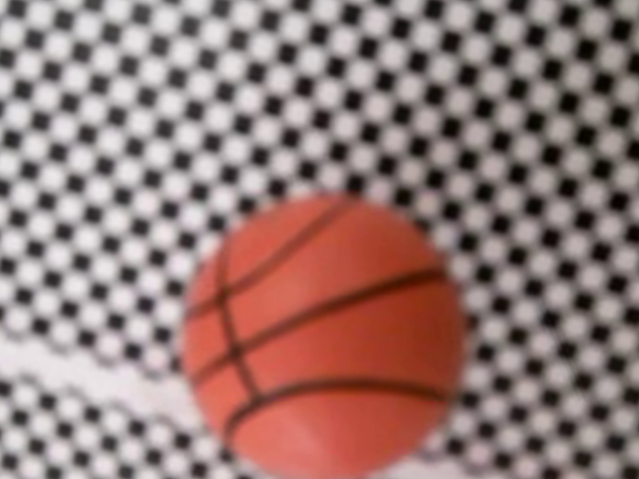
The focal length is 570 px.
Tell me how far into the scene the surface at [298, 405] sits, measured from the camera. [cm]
That's 9 cm.
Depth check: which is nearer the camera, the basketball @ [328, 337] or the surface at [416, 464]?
The basketball @ [328, 337], it seems.
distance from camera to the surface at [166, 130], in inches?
Estimated at 6 in.
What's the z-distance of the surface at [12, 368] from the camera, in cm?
It's roughly 16 cm from the lens.
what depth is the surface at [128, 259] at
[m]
0.15 m or so.
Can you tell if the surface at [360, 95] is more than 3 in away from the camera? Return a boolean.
True
